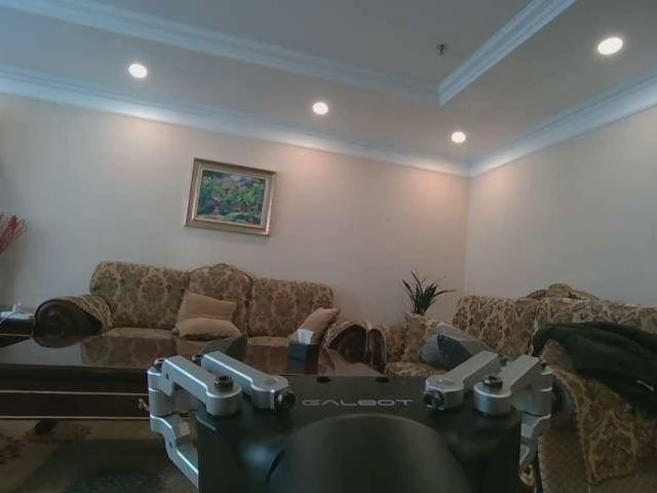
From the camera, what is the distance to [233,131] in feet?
13.020

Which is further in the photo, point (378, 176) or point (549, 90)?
point (378, 176)

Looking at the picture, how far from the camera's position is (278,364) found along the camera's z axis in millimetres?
1979

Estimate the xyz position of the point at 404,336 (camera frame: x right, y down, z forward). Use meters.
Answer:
(0.586, 0.624, 2.903)

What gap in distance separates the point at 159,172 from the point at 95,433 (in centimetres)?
236.7

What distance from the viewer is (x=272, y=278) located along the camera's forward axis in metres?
3.951

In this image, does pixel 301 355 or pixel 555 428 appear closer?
pixel 555 428

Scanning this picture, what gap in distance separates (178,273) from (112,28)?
1907mm

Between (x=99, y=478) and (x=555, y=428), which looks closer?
(x=555, y=428)

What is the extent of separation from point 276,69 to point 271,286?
5.964ft

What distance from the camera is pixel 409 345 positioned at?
280.0cm

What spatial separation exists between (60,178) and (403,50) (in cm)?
309.3

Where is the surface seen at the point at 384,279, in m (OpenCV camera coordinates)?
(0.640, 0.316, 4.252)

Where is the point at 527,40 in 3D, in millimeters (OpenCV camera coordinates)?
(1284, -1324, 2512)

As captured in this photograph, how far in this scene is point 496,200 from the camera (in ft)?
13.672

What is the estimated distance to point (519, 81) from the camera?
298.9 cm

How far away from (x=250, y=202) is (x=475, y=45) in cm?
233.3

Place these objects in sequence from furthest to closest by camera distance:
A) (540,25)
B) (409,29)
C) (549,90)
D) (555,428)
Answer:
1. (549,90)
2. (409,29)
3. (540,25)
4. (555,428)

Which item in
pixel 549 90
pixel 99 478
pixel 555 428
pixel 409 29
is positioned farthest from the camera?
pixel 549 90

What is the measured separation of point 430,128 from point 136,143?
2.811 metres

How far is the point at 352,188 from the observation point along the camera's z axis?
4.253 metres

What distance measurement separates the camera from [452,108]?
3.499 m

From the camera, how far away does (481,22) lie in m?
2.566
